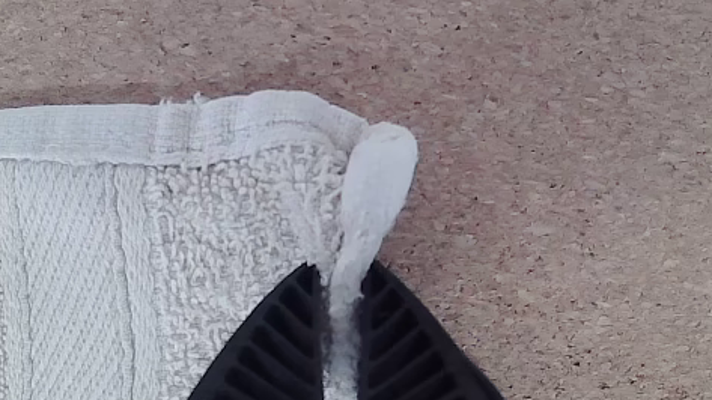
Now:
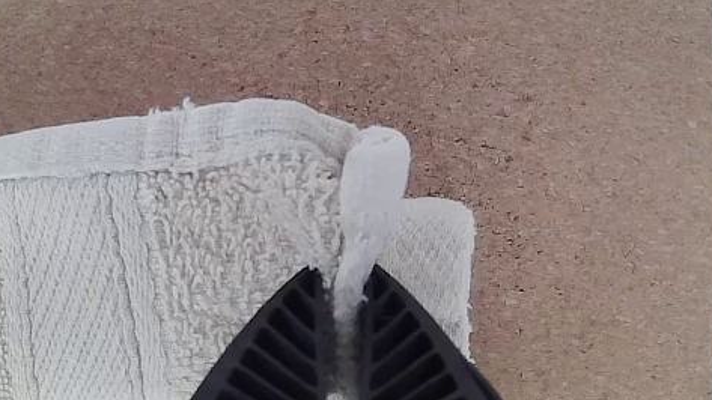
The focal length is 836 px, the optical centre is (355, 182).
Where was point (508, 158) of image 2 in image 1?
out of view
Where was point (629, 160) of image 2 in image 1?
out of view
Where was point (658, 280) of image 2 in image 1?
out of view
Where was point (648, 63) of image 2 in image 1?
out of view
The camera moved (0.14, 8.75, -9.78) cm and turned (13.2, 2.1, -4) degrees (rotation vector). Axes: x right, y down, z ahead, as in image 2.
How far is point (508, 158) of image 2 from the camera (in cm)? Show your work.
In image 1: out of view, so can't triangulate
Depth by eye ≈ 20.7 cm
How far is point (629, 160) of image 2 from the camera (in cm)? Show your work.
In image 1: out of view, so can't triangulate
Depth by eye ≈ 20.8 cm
